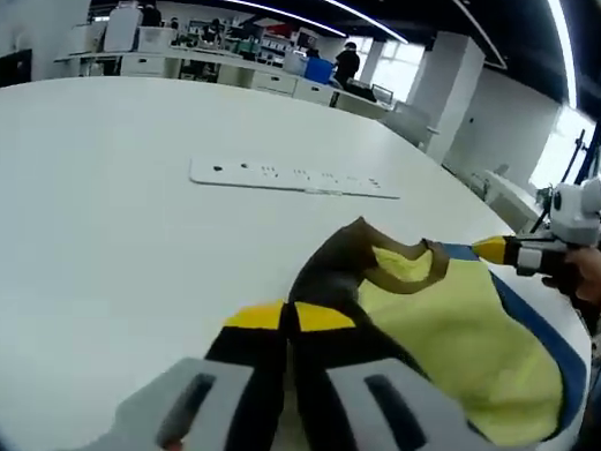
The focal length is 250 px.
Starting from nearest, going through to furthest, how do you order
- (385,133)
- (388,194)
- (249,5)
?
(388,194)
(385,133)
(249,5)

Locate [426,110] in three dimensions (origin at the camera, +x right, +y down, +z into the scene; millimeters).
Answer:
(2224, -1932, 3472)

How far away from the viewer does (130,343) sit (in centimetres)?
9.8

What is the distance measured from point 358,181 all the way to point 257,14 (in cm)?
632.2

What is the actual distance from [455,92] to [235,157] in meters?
4.315

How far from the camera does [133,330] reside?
0.104 metres

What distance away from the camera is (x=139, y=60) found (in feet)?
4.129

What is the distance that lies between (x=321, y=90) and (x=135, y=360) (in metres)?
2.378

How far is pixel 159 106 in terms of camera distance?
0.364 metres

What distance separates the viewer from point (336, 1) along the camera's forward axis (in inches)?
128.13

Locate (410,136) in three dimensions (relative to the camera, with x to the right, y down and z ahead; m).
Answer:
(1.250, -0.967, 2.412)

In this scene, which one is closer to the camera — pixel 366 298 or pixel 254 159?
pixel 366 298

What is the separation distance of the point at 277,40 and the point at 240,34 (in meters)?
0.882

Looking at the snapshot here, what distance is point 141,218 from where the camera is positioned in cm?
16.5

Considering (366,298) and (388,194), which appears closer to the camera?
(366,298)

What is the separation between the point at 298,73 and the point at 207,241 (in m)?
2.549

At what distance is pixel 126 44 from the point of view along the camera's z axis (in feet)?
3.698

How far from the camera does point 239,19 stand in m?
4.148

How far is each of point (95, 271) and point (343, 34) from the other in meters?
7.043

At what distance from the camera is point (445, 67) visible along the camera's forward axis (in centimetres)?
290.4

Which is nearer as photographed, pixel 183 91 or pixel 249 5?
pixel 183 91

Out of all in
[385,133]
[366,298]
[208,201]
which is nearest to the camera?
[366,298]

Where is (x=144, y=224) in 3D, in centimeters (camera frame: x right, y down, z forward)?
(-12.1, 0.2, 16.3)
